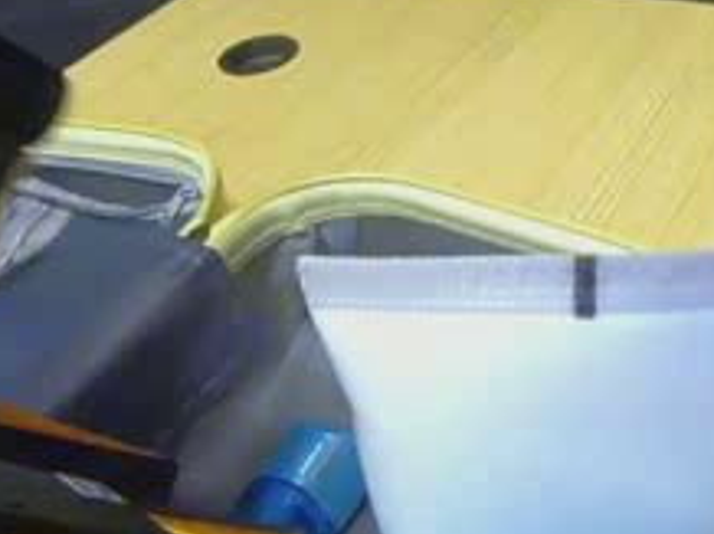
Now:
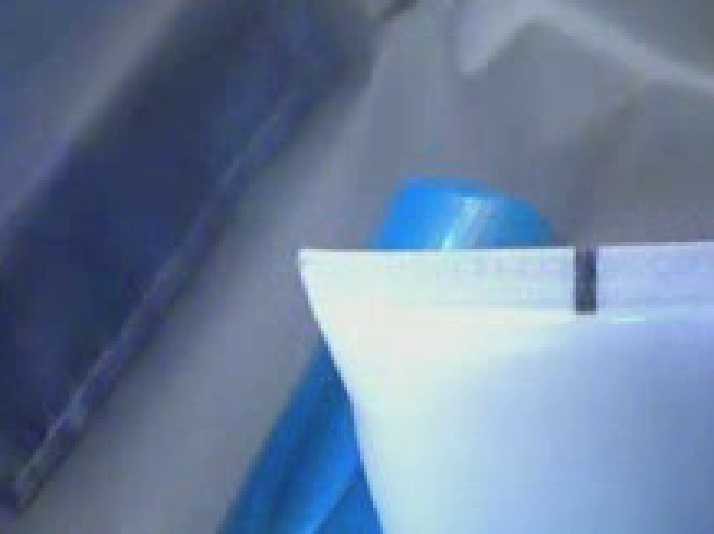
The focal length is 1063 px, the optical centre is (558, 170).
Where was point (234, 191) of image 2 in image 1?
[184, 417]
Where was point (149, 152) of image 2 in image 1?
[133, 385]
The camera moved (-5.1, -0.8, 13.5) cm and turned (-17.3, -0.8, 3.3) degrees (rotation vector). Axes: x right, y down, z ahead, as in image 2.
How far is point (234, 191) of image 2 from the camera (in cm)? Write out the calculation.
Same point in image 1: (184, 417)
Lens distortion: too large to triangulate
Depth by eye: about 23.7 cm
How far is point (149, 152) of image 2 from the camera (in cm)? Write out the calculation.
Same point in image 1: (133, 385)
Lens distortion: too large to triangulate
Depth by eye: about 21.3 cm
